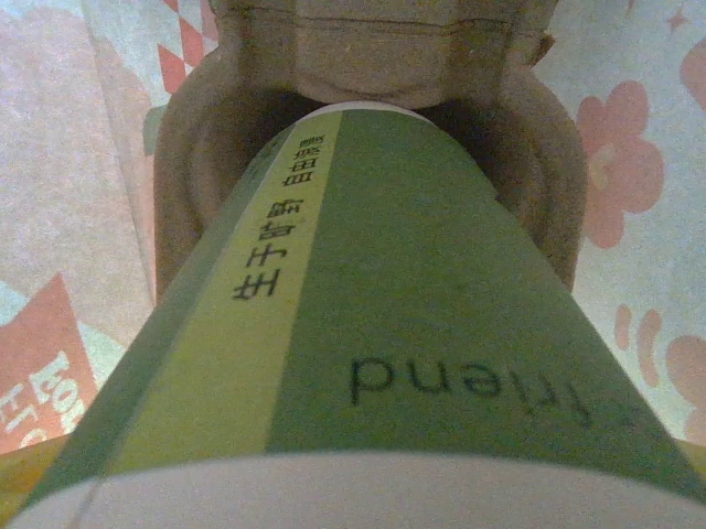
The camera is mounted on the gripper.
- I'd like the distance from the camera to the pulp carrier seen at [182, 155].
[A] 135 mm
[B] 62 mm
- [A] 135 mm
- Along the viewing direction, how far away is the coffee seen at [374, 309]?
[A] 61 mm
[B] 29 mm
[C] 14 mm
[D] 127 mm
- [A] 61 mm
- Using depth, how far is the pulp carrier seen at [182, 155] from the coffee seen at [374, 309]?
[A] 195 mm
[B] 377 mm
[C] 728 mm
[D] 101 mm
- [D] 101 mm
